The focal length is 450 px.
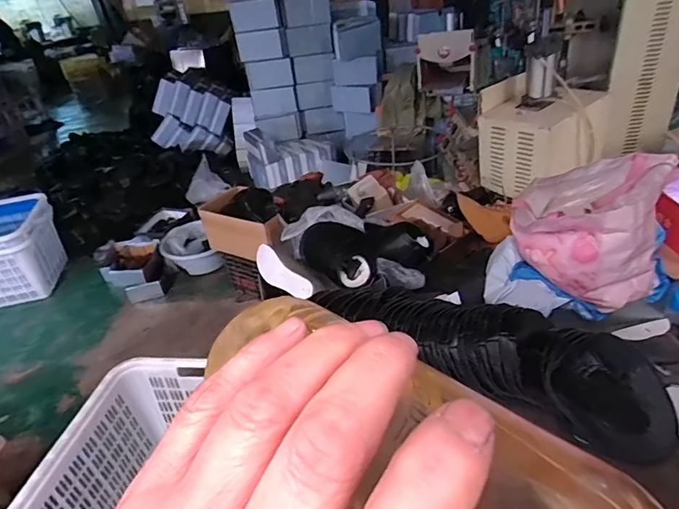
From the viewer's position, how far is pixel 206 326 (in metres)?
2.542

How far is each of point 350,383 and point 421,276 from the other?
1.129 m

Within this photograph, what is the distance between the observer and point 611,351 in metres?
0.851

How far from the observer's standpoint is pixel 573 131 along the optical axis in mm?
1304

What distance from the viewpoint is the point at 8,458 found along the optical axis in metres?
1.774

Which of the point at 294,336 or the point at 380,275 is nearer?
the point at 294,336

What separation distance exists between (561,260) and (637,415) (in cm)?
33.5

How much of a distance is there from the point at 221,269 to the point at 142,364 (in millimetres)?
1145

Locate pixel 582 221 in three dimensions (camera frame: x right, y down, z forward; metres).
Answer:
(0.500, -0.069, 0.915)

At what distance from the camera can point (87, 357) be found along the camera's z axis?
7.670 ft

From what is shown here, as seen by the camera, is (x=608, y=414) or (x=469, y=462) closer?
(x=469, y=462)

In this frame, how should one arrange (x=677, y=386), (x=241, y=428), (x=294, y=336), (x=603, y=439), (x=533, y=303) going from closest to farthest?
(x=241, y=428), (x=294, y=336), (x=603, y=439), (x=677, y=386), (x=533, y=303)

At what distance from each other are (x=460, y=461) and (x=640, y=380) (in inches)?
36.98

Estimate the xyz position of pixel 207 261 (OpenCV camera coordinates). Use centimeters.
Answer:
(-79.1, 4.1, 271.1)

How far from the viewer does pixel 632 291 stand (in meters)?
0.998

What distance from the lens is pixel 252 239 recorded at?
2.282 metres

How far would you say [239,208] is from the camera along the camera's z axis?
2.341 m

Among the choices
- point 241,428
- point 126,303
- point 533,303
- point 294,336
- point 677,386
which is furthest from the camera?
point 126,303

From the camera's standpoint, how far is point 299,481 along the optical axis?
0.098 metres

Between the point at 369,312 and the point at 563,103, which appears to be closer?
the point at 369,312

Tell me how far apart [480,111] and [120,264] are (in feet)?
7.280

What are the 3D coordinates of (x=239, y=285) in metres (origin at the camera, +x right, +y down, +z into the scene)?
(-0.550, 0.172, 2.495)

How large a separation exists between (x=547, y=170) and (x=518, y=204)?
429mm
